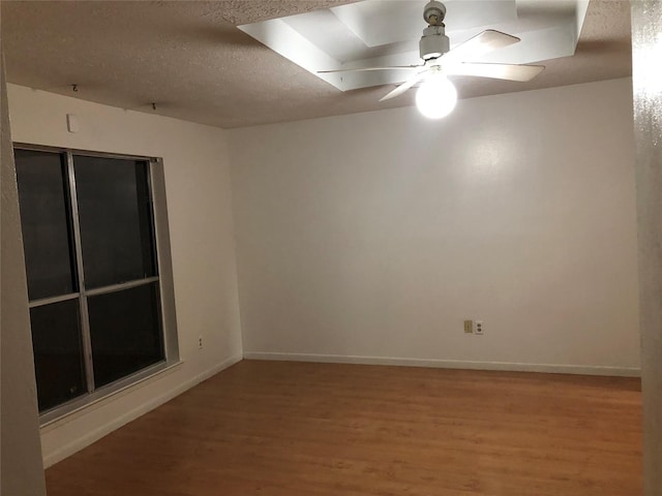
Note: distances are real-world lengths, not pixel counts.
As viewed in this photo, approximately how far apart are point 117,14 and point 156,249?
2582 mm

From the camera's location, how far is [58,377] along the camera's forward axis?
3580mm

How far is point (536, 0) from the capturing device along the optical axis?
2.98 metres

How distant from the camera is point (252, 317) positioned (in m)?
5.50

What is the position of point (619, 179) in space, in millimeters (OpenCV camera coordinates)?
(2354, -562, 4230)

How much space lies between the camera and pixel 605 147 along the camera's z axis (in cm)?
424

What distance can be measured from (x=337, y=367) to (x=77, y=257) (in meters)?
2.58

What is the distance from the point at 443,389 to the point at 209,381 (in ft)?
7.01

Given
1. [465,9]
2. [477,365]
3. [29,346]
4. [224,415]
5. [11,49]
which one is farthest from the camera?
[477,365]

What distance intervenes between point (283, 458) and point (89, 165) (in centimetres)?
253

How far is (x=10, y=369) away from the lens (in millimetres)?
854

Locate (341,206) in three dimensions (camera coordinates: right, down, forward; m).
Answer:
(0.11, -0.41, 5.05)

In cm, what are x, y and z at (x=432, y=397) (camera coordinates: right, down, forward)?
(81, 119, 411)

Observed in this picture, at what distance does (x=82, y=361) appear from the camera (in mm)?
3730

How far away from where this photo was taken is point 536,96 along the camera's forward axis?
14.3ft

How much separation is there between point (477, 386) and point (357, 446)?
55.4 inches

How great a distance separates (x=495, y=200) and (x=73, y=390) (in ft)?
12.1

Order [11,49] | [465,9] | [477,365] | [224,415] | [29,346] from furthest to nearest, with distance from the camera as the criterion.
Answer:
[477,365] > [224,415] > [465,9] > [11,49] > [29,346]

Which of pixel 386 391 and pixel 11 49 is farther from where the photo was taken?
pixel 386 391

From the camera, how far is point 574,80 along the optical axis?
13.4 ft

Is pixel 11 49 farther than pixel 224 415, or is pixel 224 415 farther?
pixel 224 415

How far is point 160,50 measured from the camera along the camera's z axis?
2699 millimetres

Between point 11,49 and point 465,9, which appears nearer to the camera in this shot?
point 11,49
